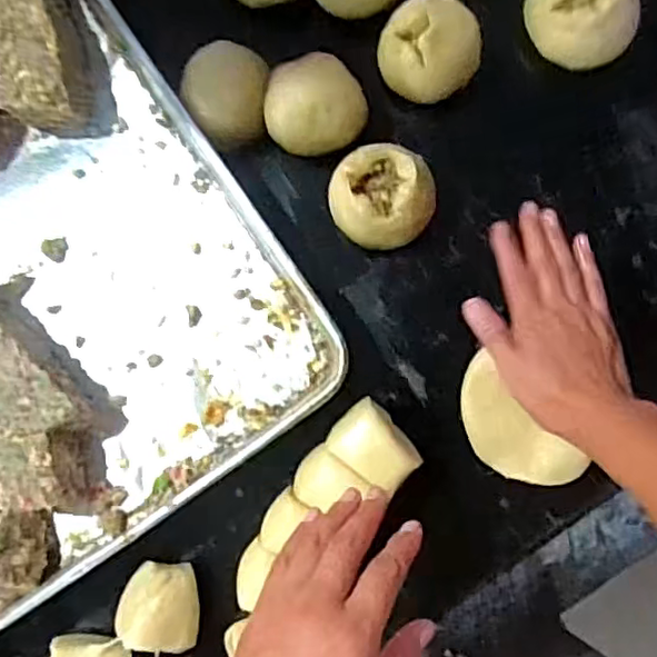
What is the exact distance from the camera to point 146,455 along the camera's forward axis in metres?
0.531

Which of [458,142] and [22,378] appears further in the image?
[458,142]

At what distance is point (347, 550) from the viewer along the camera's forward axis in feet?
1.216

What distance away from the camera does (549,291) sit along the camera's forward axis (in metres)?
0.497

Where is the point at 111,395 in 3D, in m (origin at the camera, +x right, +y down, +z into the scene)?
(-0.171, 0.053, 0.543)

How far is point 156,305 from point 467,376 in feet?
0.820

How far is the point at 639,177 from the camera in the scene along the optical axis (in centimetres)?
52.9

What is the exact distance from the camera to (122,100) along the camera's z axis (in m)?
0.570

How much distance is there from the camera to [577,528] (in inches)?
20.44

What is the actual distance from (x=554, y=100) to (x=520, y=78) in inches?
1.28

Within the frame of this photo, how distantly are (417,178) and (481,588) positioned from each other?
1.021 feet

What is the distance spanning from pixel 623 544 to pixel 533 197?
27.2 centimetres

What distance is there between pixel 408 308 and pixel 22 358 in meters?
0.290

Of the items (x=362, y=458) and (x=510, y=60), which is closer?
(x=362, y=458)

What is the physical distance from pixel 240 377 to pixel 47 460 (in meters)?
0.151

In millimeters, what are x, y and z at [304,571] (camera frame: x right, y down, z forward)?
(-13, 130, 365)

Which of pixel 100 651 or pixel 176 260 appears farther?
pixel 176 260

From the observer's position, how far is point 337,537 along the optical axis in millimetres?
379

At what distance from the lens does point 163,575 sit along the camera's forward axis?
497 millimetres

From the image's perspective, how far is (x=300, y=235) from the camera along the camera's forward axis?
1.788 feet

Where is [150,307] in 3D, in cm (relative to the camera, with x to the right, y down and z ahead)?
(-14.1, -1.7, 54.5)
